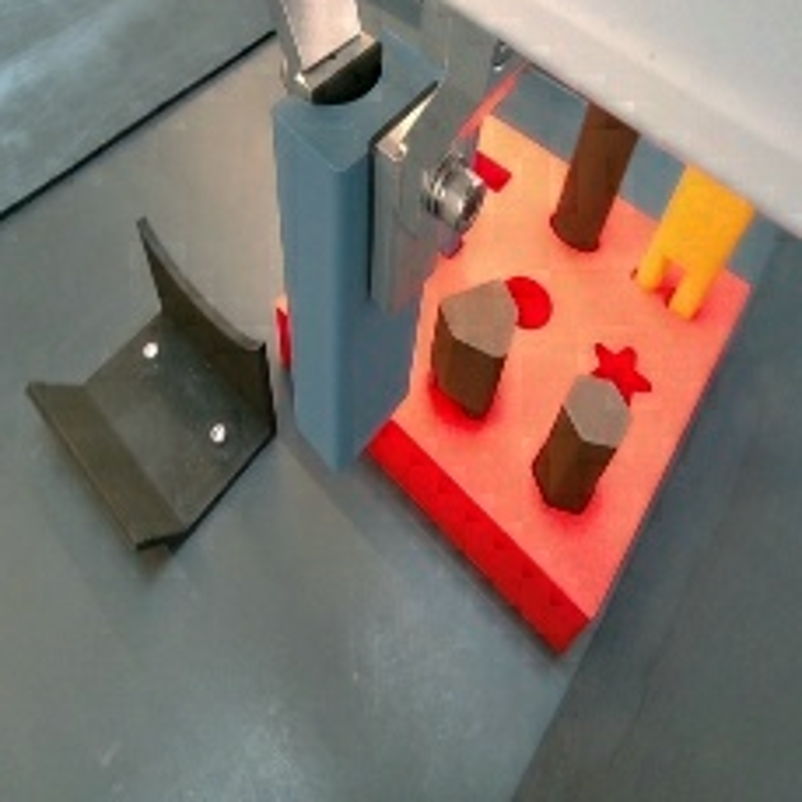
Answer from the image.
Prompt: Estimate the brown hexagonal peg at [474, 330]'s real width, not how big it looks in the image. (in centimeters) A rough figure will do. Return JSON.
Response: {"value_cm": 4}

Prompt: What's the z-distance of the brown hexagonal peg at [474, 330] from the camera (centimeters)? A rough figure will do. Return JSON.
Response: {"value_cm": 29}

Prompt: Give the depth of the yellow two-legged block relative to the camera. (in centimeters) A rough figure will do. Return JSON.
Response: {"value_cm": 32}

